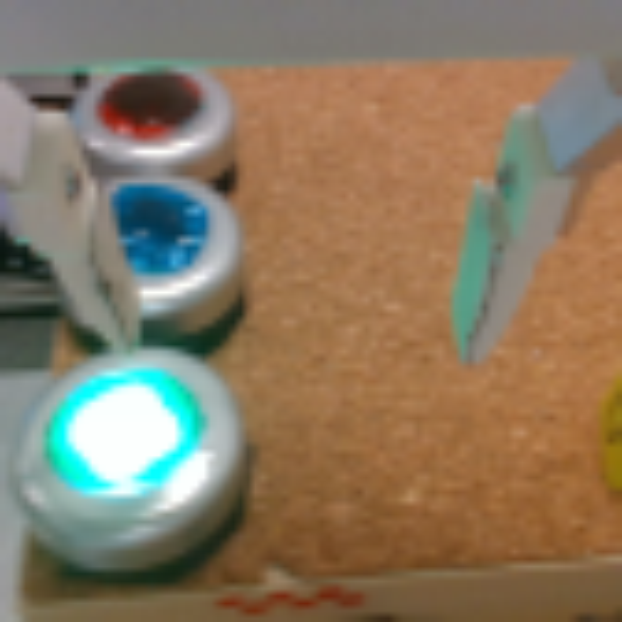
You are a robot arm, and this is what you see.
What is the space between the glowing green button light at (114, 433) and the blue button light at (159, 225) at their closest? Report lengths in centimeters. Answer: About 4 centimetres
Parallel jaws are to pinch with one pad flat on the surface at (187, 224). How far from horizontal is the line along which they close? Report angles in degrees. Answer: About 74°
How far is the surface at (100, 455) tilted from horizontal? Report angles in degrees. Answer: About 3°
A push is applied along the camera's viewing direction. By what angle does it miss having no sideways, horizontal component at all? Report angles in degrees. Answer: About 38°
